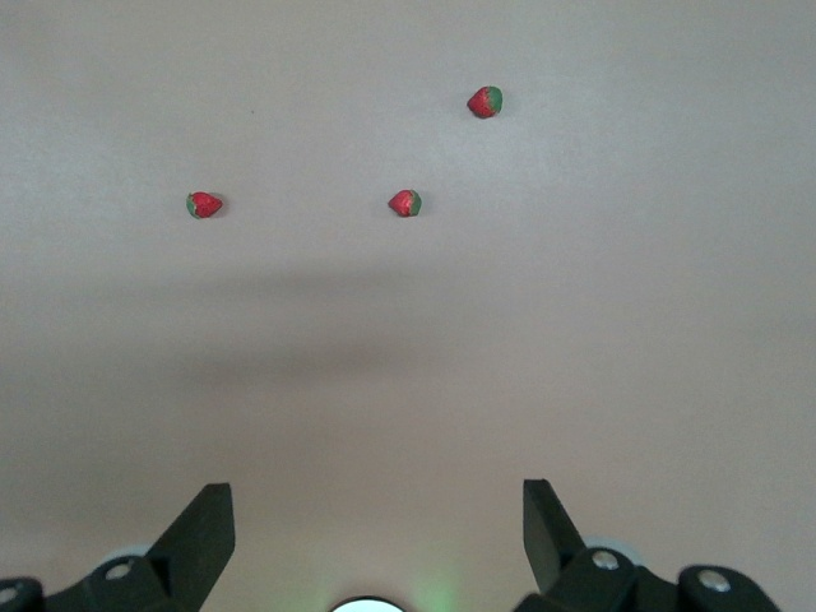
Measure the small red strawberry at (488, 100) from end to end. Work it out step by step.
Real span ≈ 3.6 cm
Endpoints: (475, 114), (499, 90)
Apparent span = √((499 - 475)² + (114 - 90)²) = 34 px
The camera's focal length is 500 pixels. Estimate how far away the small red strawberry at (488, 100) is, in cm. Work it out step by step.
Distance = focal length × real span / apparent span = 500 × 3.6 / 34 = 52.9 cm
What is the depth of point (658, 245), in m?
0.604
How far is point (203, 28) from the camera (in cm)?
54.9
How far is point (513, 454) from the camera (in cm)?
66.6
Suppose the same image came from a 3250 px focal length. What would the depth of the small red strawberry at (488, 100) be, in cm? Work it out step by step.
Distance = focal length × real span / apparent span = 3250 × 3.6 / 34 = 344.1 cm
